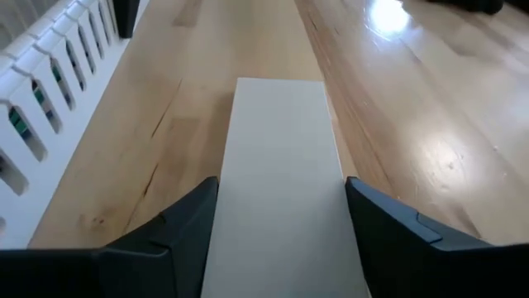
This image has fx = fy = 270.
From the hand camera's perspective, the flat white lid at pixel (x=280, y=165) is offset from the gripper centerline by 0.5 inches up.
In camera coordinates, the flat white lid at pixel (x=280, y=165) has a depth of 4.2 inches.
